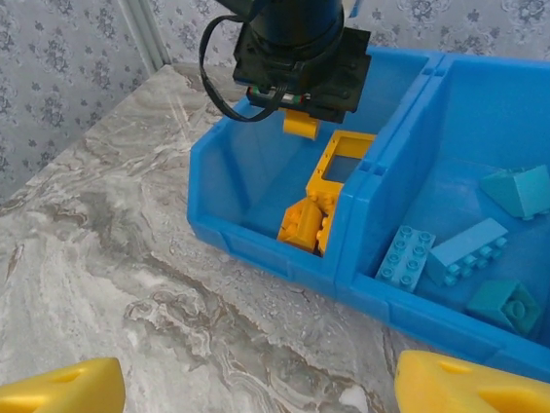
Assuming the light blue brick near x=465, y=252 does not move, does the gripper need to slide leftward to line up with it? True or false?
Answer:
False.
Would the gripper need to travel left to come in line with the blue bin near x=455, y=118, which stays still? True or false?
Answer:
False.
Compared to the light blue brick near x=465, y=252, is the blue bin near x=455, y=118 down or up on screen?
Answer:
up
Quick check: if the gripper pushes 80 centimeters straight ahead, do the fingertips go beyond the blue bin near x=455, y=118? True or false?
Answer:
True.
